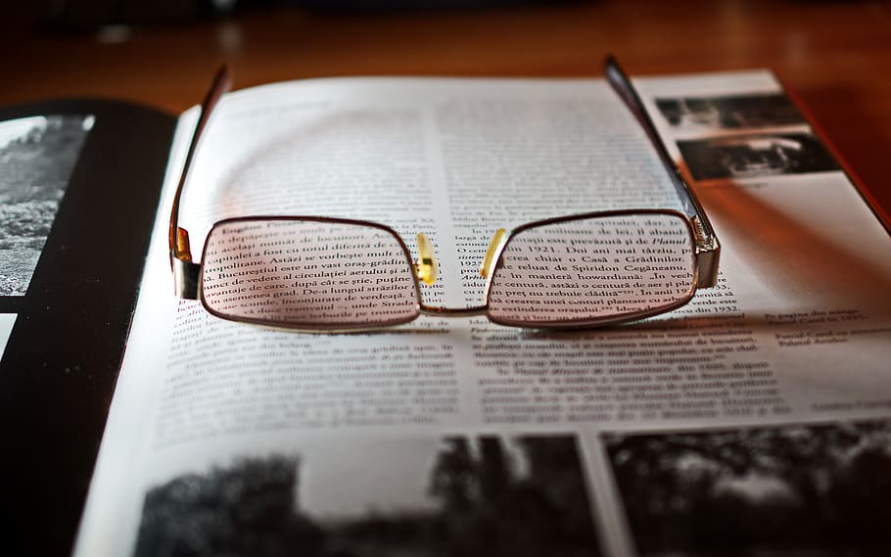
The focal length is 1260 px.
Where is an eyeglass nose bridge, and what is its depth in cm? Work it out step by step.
Position in the image: (433, 273)
Endpoints: (419, 293), (506, 238)
Size in the image = √((506 − 419)² + (293 − 238)²) = 103 px
Real size ≈ 2.6 cm
Distance = focal length × real size / size in the image = 1260 × 2.6 / 103 = 31.8 cm
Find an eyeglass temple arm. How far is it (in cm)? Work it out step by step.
Position in the image: (181, 234)
Endpoints: (177, 295), (224, 64)
Size in the image = √((224 − 177)² + (295 − 64)²) = 236 px
Real size ≈ 6.0 cm
Distance = focal length × real size / size in the image = 1260 × 6.0 / 236 = 32.0 cm
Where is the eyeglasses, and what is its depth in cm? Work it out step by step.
Position in the image: (393, 280)
Endpoints: (173, 268), (718, 253)
Size in the image = √((718 − 173)² + (268 − 253)²) = 545 px
Real size ≈ 13.6 cm
Distance = focal length × real size / size in the image = 1260 × 13.6 / 545 = 31.4 cm
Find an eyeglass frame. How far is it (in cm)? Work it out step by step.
Position in the image: (494, 252)
Endpoints: (169, 236), (710, 228)
Size in the image = √((710 − 169)² + (236 − 228)²) = 541 px
Real size ≈ 13.8 cm
Distance = focal length × real size / size in the image = 1260 × 13.8 / 541 = 32.1 cm
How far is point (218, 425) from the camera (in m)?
0.28
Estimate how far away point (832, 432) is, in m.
0.28
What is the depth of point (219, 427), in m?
0.28
